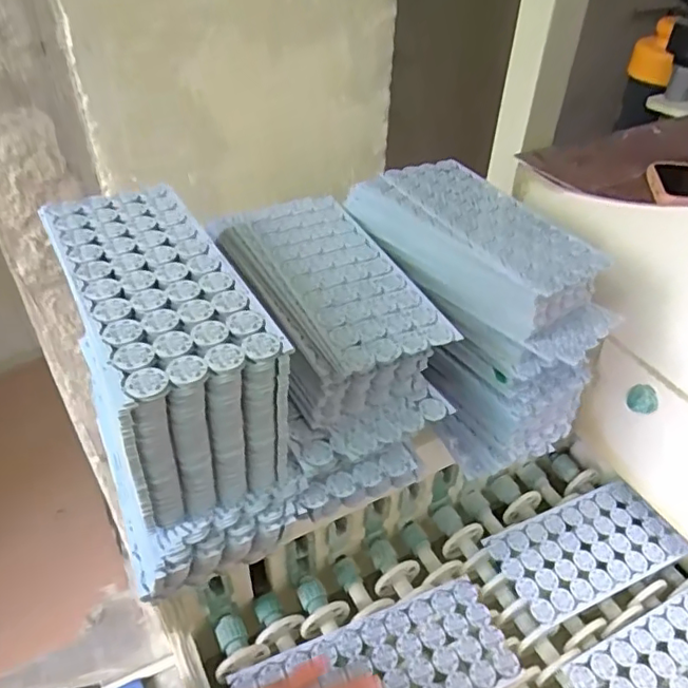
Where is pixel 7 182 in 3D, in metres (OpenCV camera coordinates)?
(-0.331, -0.160, 0.595)

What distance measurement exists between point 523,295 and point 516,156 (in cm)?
24.7

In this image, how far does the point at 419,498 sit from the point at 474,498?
76 mm

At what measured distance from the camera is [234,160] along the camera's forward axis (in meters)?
0.71

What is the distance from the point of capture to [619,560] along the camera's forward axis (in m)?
0.51

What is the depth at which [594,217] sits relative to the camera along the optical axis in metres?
0.47

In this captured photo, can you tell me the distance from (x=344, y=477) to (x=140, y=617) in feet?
4.12

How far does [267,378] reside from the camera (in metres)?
0.29

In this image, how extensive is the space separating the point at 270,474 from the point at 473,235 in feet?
0.73

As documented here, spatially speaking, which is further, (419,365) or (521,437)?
(521,437)

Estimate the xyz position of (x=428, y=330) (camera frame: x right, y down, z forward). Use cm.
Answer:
(5.3, -0.8, 37.9)

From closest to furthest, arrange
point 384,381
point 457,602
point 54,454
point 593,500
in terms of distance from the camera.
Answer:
point 384,381
point 457,602
point 593,500
point 54,454

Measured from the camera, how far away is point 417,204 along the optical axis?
46.7 cm

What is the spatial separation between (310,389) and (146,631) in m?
1.27

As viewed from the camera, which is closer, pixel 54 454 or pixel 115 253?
pixel 115 253

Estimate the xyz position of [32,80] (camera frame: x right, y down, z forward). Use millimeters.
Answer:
(-295, -249, 572)

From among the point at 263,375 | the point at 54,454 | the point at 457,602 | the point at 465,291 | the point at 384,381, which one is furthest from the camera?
the point at 54,454

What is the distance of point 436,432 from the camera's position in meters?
0.48

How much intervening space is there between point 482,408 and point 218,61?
0.46 metres

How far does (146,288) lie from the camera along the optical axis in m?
0.33

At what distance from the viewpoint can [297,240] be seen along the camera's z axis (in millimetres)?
454

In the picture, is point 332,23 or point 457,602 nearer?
point 457,602

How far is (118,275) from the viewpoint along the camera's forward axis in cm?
33.5
